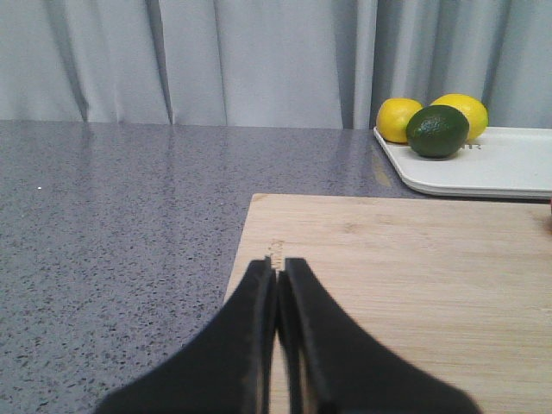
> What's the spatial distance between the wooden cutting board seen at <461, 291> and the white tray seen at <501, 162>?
~33.5 cm
